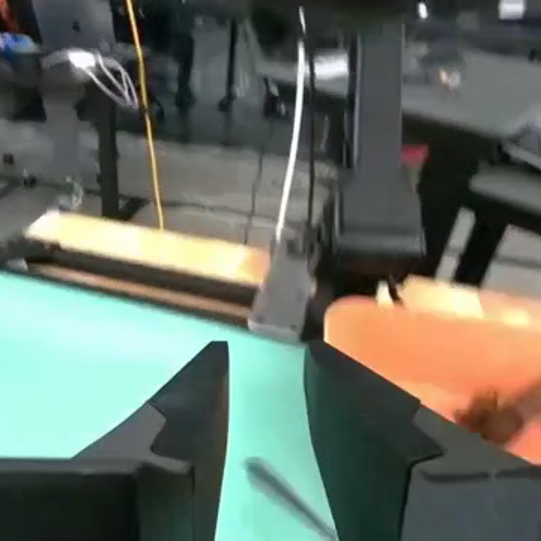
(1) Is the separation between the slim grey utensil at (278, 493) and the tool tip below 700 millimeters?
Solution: yep
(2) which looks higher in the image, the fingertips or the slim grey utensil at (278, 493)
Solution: the fingertips
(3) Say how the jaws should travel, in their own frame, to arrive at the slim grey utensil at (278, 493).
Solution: right by 31 millimeters, down by 205 millimeters, forward by 171 millimeters
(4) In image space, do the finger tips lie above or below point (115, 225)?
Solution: below
